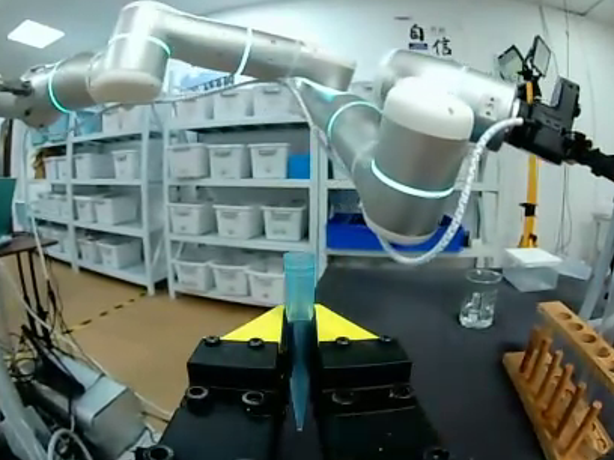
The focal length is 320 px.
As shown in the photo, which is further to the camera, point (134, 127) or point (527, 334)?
point (134, 127)

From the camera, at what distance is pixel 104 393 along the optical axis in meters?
0.752

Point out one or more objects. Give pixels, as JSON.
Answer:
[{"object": "beaker", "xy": [482, 293]}]

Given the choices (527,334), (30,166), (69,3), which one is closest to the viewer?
(527,334)

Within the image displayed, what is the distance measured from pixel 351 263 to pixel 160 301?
1514 mm

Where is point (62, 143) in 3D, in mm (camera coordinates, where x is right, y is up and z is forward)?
(-2650, 849, 2592)

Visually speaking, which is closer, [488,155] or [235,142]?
[488,155]

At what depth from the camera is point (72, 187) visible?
2792 millimetres

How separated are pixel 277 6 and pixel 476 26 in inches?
69.77

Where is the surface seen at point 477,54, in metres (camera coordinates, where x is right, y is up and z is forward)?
(1.406, 1.373, 2.013)

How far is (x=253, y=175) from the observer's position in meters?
2.122

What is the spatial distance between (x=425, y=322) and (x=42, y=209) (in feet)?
13.535

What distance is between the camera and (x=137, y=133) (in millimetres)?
2286

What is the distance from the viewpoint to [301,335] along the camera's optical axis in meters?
0.113

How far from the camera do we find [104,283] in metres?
2.507

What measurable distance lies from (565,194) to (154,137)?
349.7cm

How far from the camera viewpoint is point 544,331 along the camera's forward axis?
262 millimetres

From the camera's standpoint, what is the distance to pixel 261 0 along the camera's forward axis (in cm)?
235.2
